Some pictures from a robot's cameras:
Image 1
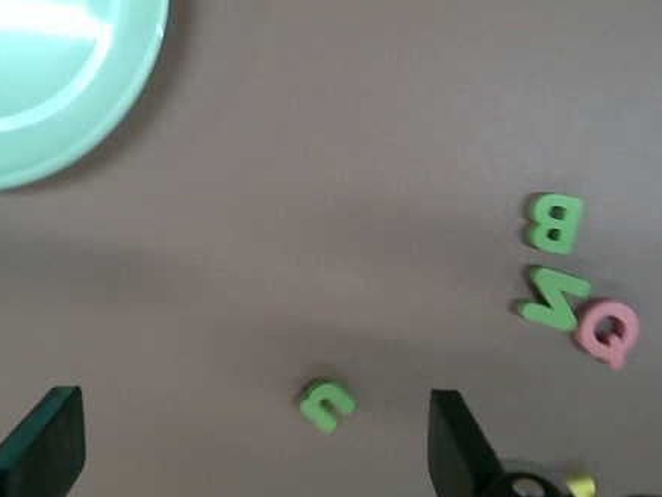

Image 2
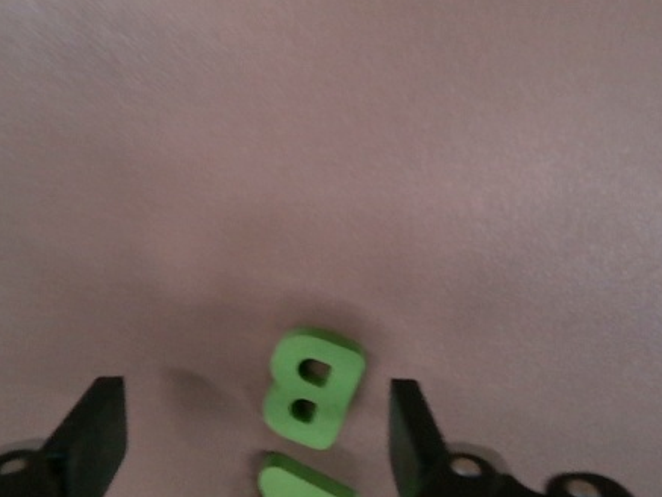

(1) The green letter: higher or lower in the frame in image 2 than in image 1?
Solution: lower
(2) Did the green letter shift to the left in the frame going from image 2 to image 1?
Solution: no
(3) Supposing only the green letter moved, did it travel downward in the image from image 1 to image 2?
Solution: yes
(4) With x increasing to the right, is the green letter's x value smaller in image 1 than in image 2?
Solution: no
